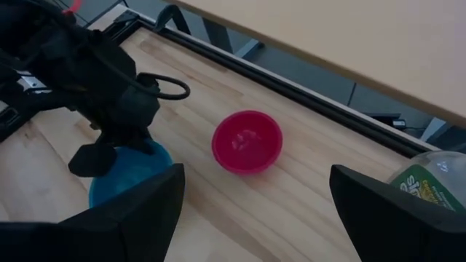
required jaw opening for the red bowl at (x=248, y=137) = 116 mm.
the blue bowl at (x=138, y=166) range from camera = 406 mm.
the red bowl at (x=248, y=137) depth (from camera) = 427 mm.
